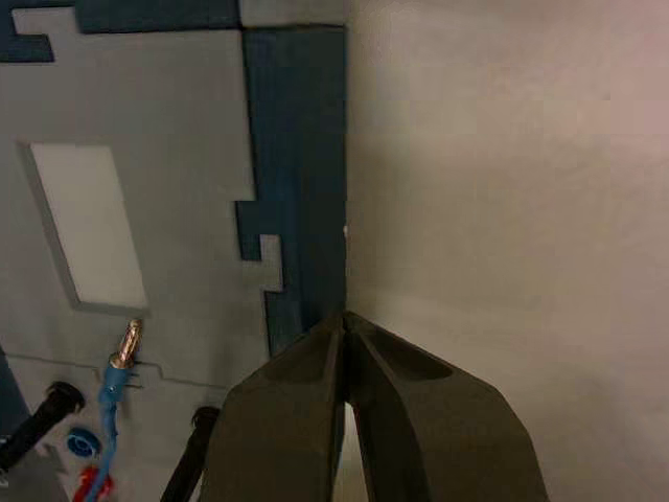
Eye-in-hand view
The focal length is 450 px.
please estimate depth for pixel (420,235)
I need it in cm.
Depth: 15.4 centimeters.
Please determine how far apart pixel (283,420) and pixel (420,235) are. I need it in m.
I'd say 0.096 meters.
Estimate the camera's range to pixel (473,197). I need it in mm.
The camera is 145 millimeters from pixel (473,197).
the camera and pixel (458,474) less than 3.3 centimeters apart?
No
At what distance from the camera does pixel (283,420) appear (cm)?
Its depth is about 7.3 centimeters.
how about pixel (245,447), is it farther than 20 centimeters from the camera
No
